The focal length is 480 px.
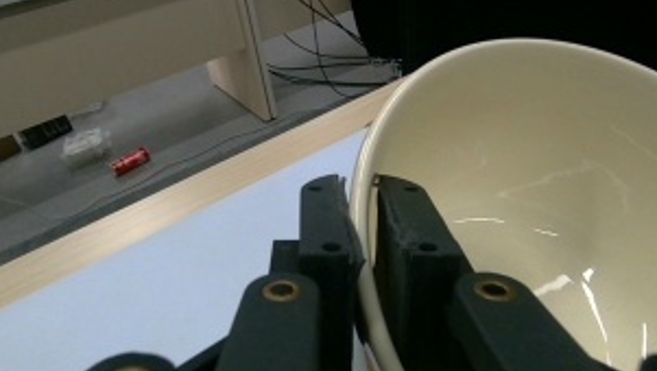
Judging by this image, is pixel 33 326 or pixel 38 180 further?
pixel 38 180

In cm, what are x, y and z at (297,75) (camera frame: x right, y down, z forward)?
(-14.8, -53.3, 228.1)

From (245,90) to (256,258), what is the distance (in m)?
1.711

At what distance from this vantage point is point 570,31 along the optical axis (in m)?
1.277

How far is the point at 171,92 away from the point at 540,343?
2.463 m

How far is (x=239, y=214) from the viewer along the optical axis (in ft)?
1.445

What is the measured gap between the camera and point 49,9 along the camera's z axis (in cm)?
132.9

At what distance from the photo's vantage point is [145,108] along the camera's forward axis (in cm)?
223.9

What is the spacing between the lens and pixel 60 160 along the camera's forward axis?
1.947m

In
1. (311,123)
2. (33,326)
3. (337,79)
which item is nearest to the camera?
(33,326)

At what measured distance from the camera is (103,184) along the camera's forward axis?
1754 millimetres

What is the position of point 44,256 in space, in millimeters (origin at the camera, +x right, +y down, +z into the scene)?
(-281, 70, 462)

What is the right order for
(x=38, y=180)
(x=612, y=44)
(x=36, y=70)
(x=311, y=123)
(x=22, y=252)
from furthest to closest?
(x=38, y=180) → (x=22, y=252) → (x=36, y=70) → (x=612, y=44) → (x=311, y=123)

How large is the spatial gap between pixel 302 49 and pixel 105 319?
2.321 metres

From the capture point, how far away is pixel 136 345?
1.112 ft

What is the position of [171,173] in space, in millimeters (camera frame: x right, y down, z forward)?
(-587, -45, 1757)

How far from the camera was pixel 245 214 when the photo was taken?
439mm

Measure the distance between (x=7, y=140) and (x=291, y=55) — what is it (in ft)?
4.512

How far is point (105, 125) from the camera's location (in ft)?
7.059

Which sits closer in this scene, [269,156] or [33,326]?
[33,326]

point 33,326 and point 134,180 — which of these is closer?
point 33,326

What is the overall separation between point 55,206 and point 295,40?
148.2 cm

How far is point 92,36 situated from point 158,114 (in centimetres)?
74.6
